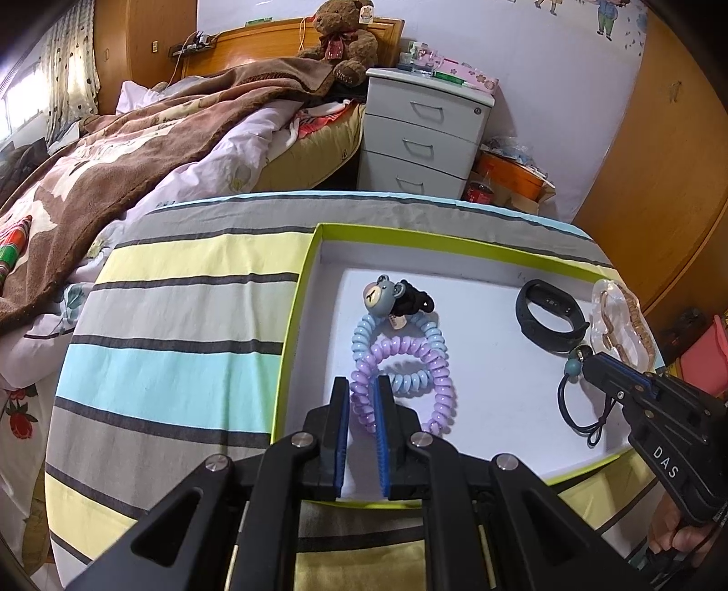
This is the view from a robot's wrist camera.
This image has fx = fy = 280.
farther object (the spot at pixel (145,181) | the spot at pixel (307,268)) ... The spot at pixel (145,181).
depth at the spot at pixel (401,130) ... 76.6cm.
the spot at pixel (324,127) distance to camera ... 69.5cm.
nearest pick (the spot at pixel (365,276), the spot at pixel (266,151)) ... The spot at pixel (365,276).
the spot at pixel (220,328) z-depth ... 15.4cm.
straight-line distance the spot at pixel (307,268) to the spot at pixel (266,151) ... 53.8cm.
